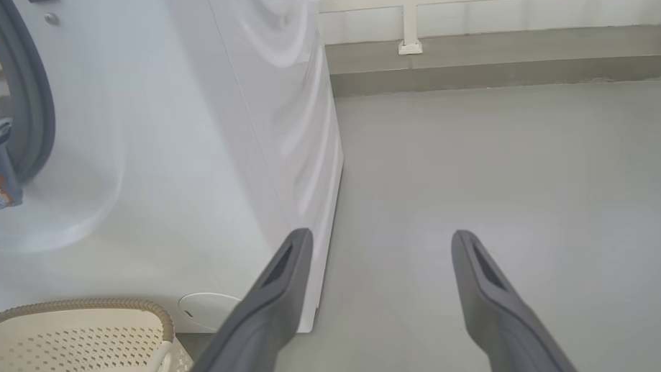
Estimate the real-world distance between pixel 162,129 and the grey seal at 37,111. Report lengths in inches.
4.6 in.

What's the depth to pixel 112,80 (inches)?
10.5 in.

